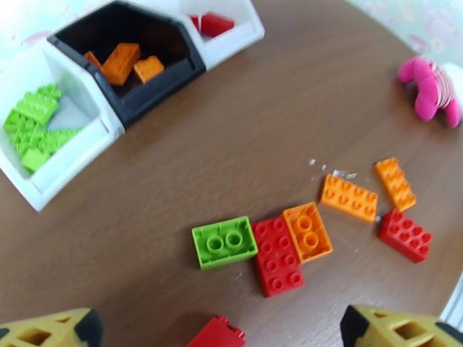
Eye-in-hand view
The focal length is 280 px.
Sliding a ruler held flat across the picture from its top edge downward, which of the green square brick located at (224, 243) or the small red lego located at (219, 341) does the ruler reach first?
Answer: The green square brick
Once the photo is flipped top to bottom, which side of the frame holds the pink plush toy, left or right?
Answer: Right
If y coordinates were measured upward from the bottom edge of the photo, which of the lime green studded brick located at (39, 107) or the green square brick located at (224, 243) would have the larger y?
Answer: The lime green studded brick
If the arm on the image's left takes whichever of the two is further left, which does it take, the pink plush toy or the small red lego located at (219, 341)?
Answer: The small red lego
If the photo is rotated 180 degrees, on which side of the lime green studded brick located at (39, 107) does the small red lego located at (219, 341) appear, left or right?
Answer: Left
